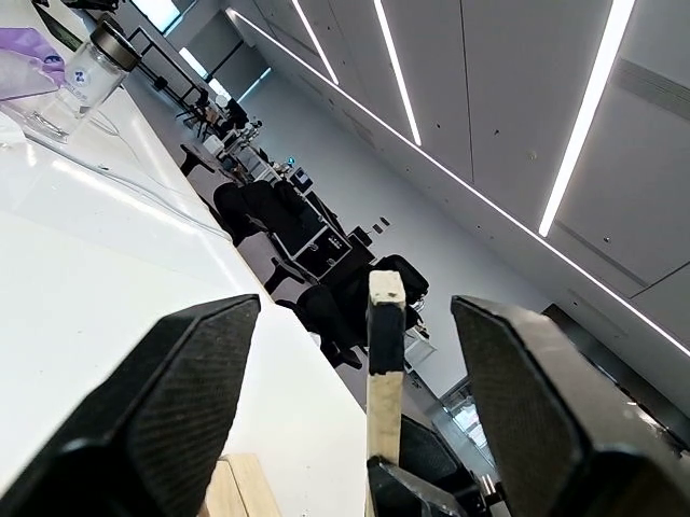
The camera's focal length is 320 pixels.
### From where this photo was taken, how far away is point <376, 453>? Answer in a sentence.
It's 10.9 cm away.

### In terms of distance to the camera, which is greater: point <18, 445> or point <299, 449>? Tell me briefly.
Point <299, 449>, by depth.

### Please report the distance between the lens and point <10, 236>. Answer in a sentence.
Its depth is about 30.0 cm.

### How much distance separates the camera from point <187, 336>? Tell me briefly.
Estimated at 6.5 cm.

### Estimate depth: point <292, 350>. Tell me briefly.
62.0 cm, roughly.

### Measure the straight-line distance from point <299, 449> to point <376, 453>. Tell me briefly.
Straight line: 34.4 cm.

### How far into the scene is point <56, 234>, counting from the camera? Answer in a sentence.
Point <56, 234> sits about 35.2 cm away.

